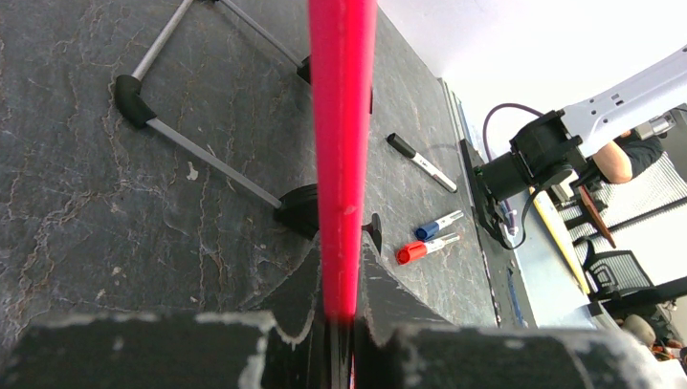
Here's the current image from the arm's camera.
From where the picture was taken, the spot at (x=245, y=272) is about 8.0in away.
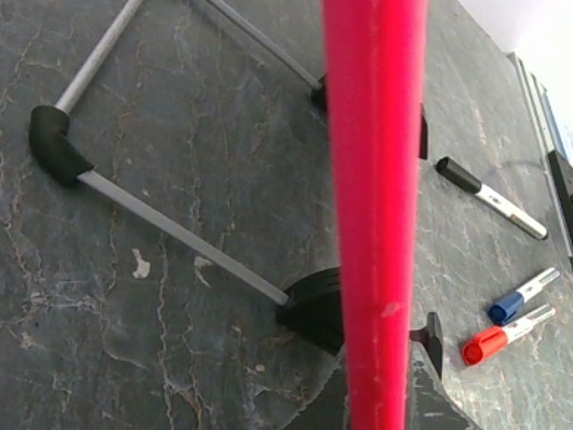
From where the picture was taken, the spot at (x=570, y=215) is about 23.1in away.
